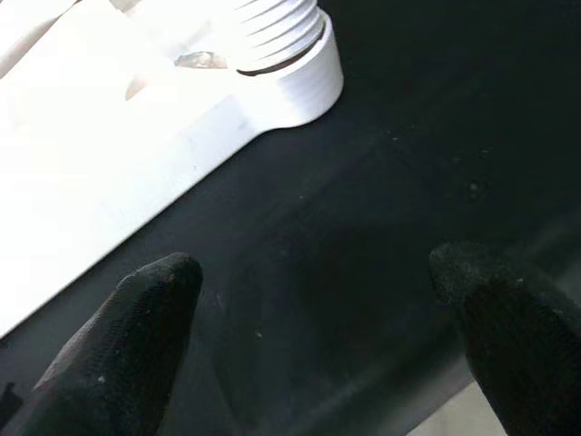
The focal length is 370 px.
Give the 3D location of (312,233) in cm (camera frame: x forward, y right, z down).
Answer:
(16.5, 0.8, 0.7)

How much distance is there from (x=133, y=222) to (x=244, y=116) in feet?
0.26

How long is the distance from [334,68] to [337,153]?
0.134 feet

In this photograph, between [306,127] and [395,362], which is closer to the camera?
[395,362]

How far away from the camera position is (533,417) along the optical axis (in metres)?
0.06

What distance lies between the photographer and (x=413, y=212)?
0.496ft

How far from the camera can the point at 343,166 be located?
0.17m

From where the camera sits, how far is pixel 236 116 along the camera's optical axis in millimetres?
182

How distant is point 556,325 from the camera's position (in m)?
0.06

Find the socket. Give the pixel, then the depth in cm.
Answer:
(290, 73), 16.3 cm

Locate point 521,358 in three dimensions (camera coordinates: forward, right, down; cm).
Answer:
(6.6, 4.1, 2.5)

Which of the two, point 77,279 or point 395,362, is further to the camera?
point 77,279

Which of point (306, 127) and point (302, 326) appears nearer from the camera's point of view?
point (302, 326)

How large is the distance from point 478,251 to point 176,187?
15.0 centimetres

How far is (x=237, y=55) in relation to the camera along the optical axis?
16.3 cm

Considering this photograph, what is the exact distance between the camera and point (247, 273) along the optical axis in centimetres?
16.7

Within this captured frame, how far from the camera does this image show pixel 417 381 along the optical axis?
12.5 cm

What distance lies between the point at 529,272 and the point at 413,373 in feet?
0.22
